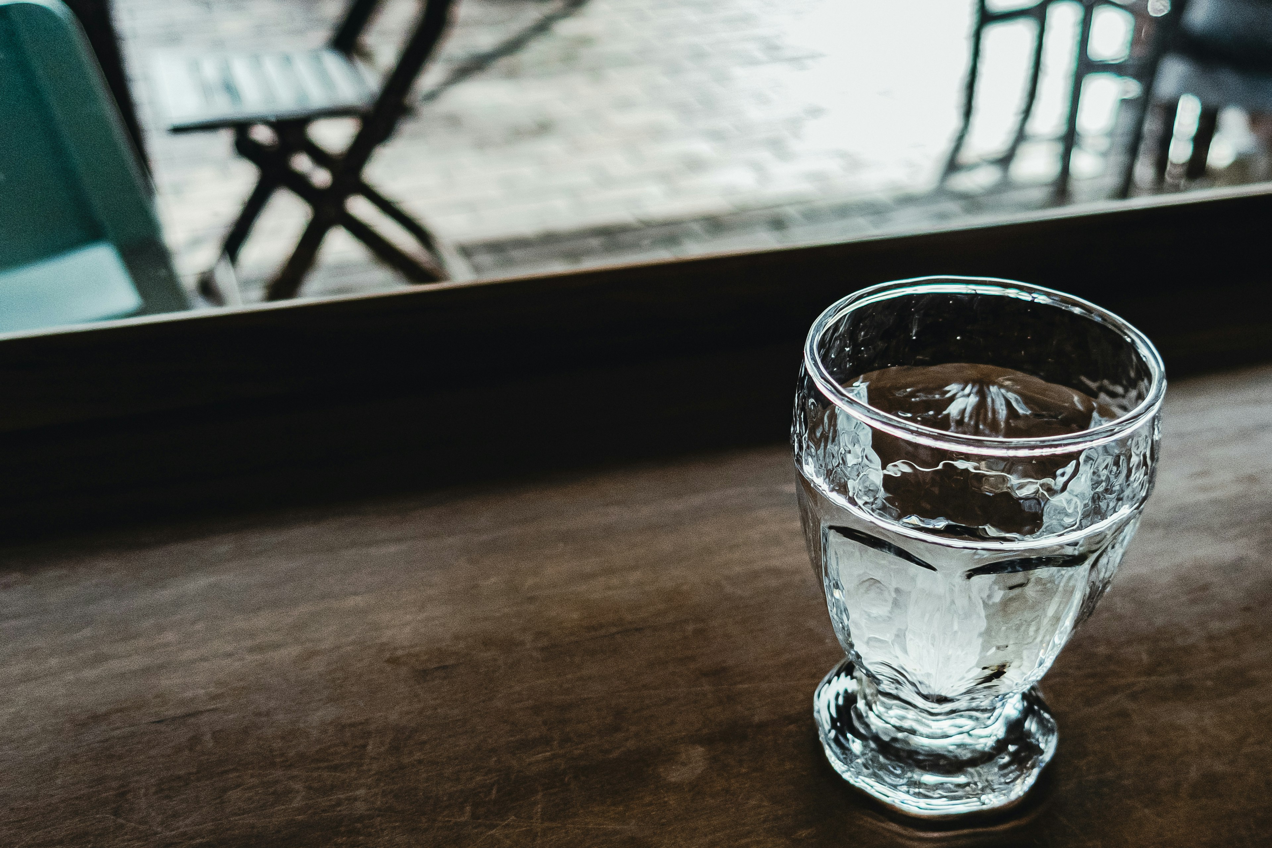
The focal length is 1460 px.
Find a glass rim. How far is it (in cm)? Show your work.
Pixel: (967, 440)
Edge pixels: (804, 346), (1165, 389)
Apparent span = sqrt((1165 - 804)^2 + (389 - 346)^2) = 364 px
Physical span ≈ 8.0 cm
Depth = focal length * physical span / apparent span = 1460 * 8.0 / 364 = 32.1 cm
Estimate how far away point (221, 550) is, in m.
0.38
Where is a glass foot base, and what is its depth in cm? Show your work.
Pixel: (925, 767)
Edge pixels: (823, 739), (1039, 769)
Apparent span = sqrt((1039 - 823)^2 + (769 - 739)^2) = 218 px
Physical span ≈ 5.0 cm
Depth = focal length * physical span / apparent span = 1460 * 5.0 / 218 = 33.5 cm
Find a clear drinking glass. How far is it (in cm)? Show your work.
Pixel: (963, 521)
Edge pixels: (921, 815), (997, 281)
Apparent span = sqrt((997 - 921)^2 + (815 - 281)^2) = 539 px
Physical span ≈ 12.3 cm
Depth = focal length * physical span / apparent span = 1460 * 12.3 / 539 = 33.3 cm
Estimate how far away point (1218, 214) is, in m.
0.44
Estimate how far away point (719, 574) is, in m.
0.37
